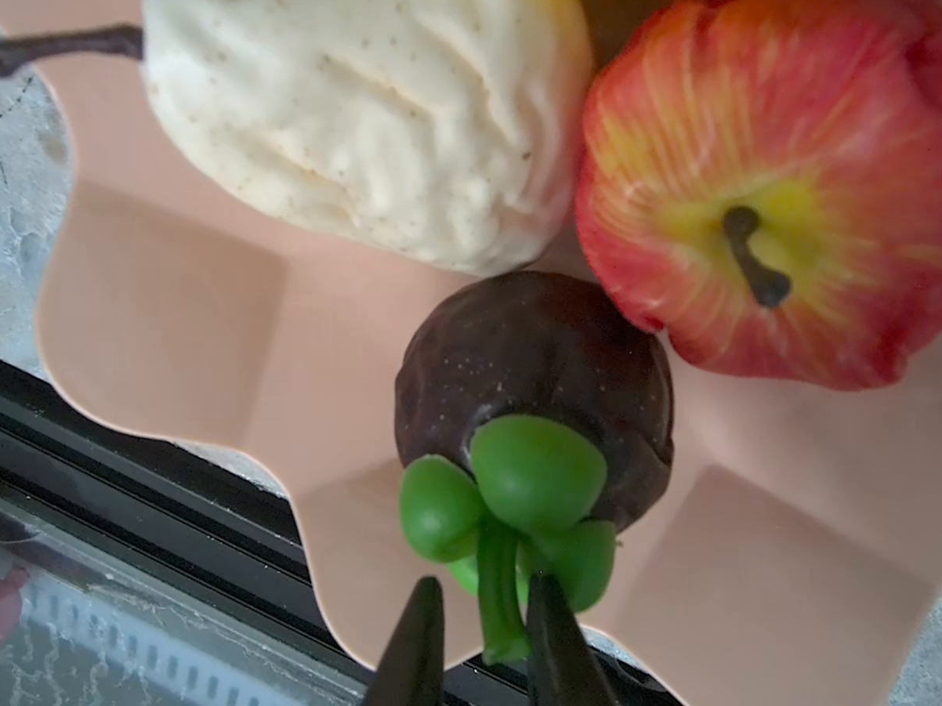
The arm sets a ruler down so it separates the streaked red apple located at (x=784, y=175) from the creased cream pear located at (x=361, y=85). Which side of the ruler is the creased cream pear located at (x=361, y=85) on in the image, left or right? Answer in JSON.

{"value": "left"}

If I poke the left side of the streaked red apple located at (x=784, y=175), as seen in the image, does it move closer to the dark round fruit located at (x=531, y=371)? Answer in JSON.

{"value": "no"}

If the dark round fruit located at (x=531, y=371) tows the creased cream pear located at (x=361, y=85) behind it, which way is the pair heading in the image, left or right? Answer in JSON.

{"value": "right"}

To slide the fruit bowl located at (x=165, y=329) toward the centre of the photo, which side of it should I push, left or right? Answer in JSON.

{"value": "left"}

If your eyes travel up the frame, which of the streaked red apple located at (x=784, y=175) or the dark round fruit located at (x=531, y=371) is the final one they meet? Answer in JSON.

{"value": "the streaked red apple"}

